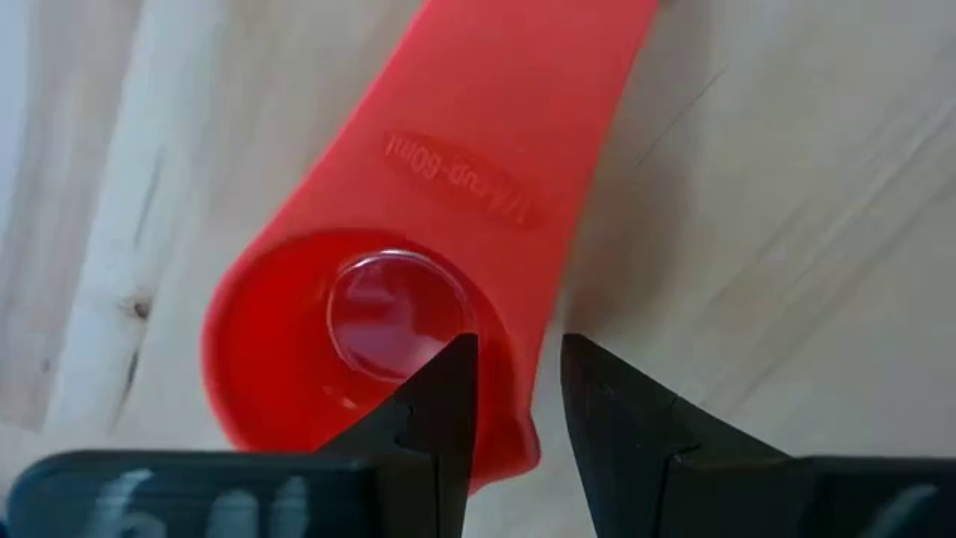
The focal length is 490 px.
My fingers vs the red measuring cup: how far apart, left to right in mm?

4 millimeters to the left

